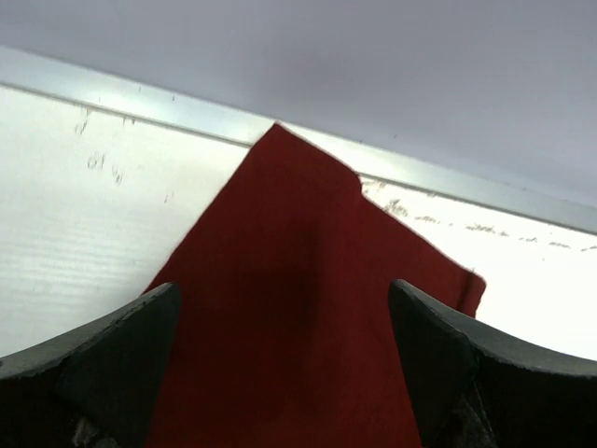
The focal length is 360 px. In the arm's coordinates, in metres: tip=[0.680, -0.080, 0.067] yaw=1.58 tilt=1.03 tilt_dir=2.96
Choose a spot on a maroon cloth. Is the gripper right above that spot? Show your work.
Maroon cloth: pixel (284, 359)
Where the gripper would land: (262, 286)
Offset right in the image ≈ 0.012 m
Offset up in the image ≈ -0.037 m
Image right, in the arm's axes = (cos(yaw), sin(yaw)) = (cos(1.58), sin(1.58)) = (-0.009, 1.000)
Image up, in the arm's axes = (-sin(yaw), cos(yaw)) = (-1.000, -0.009)
Move = offset right × image right + offset up × image up = 0.012 × (-0.009, 1.000) + (-0.037) × (-1.000, -0.009) = (0.037, 0.012) m
Target = tip + move = (0.680, -0.080) + (0.037, 0.012) = (0.717, -0.068) m
Distance to move = √(0.037² + 0.012²) = 0.039 m
Lined up (within 0.02 m)? 0.039 ≥ 0.02, so no
